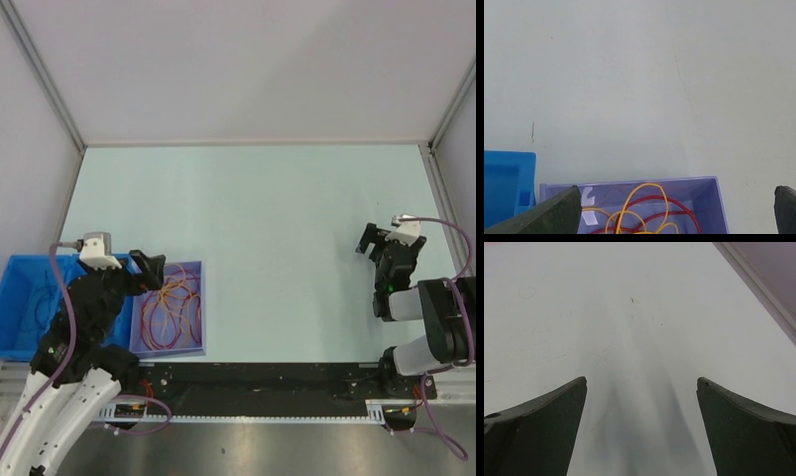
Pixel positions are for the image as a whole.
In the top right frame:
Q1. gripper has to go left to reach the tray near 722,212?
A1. nope

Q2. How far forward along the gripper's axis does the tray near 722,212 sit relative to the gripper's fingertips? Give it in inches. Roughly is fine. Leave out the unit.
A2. 3

